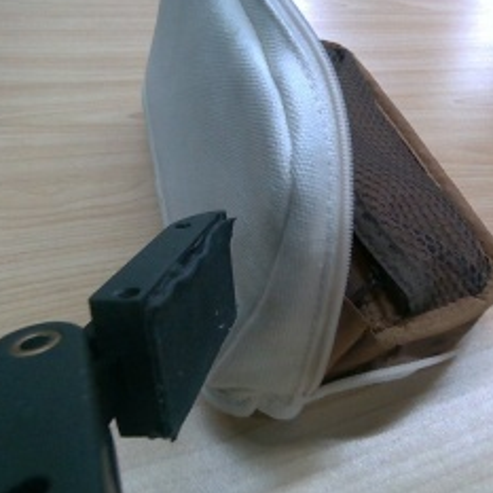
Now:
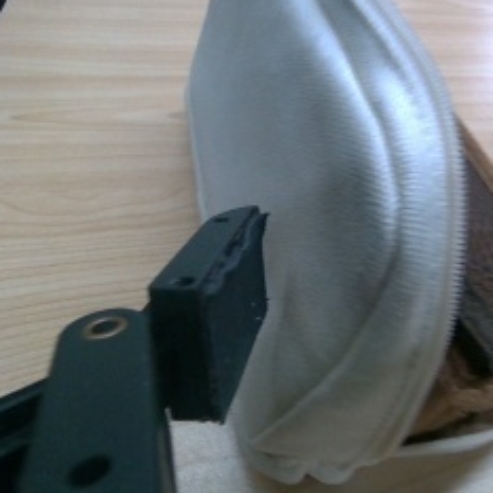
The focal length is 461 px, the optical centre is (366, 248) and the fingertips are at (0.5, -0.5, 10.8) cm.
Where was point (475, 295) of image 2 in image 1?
[396, 248]
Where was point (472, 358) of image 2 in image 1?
[396, 301]
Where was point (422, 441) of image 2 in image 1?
[355, 373]
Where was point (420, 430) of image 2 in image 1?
[353, 363]
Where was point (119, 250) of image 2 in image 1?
[85, 237]
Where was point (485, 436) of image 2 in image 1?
[411, 367]
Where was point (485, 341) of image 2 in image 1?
[404, 285]
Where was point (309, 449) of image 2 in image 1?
[253, 375]
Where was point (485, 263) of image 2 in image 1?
[405, 221]
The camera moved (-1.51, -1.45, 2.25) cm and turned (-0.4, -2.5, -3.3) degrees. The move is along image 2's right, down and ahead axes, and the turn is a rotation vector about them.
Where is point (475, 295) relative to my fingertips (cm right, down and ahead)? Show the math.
Match in image 1: (396, 248)
Lens distortion: small
Without the rotation = (396, 248) rotated by (0.4, 2.5, 3.3) degrees = (416, 247)
Parallax in x = 416 − 475 = -59 px
Pixels from centre = 416 − 366 = 50 px
Depth = (focal length × move right − pixels from centre × move ahead) / parallax = (461 × (-1.51) − 50 × 2.25) / (-59) = (-696.11 − 112.5) / (-59) = -808.61 / (-59) = 13.7 cm
Right of the camera = (x − centre x) × depth / focal length = (475 − 366) × 13.7 / 461 = 3.2 cm
Down from the camera = (y − centre y) × depth / focal length = (295 − 248) × 13.7 / 461 = 1.4 cm
Offset = (right, down, depth) − fingertips = (3.2, 1.4, 13.7) − (0.5, -0.5, 10.8) = (2.7, 1.9, 2.9) cm
Between the fingers? no
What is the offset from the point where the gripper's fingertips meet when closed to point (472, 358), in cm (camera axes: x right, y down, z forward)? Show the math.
Match in image 1: (396, 301)
Lens distortion: small
Without the rotation = (396, 301) rotated by (0.4, 2.5, 3.3) degrees = (413, 300)
Parallax in x = 413 − 472 = -59 px
Pixels from centre = 413 − 366 = 47 px
Depth = (focal length × move right − pixels from centre × move ahead) / parallax = (461 × (-1.51) − 47 × 2.25) / (-59) = (-696.11 − 105.75) / (-59) = -801.86 / (-59) = 13.6 cm
Right of the camera = (x − centre x) × depth / focal length = (472 − 366) × 13.6 / 461 = 3.1 cm
Down from the camera = (y − centre y) × depth / focal length = (358 − 248) × 13.6 / 461 = 3.2 cm
Offset = (right, down, depth) − fingertips = (3.1, 3.2, 13.6) − (0.5, -0.5, 10.8) = (2.6, 3.7, 2.8) cm
Between the fingers? no
